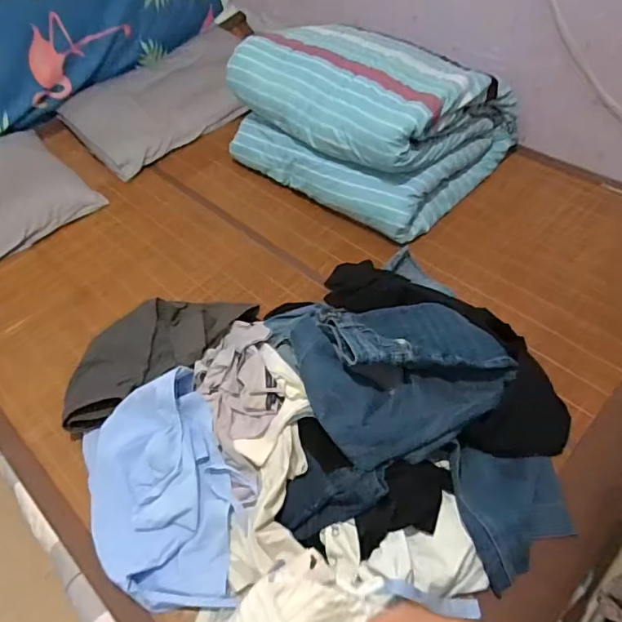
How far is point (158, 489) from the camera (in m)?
0.82
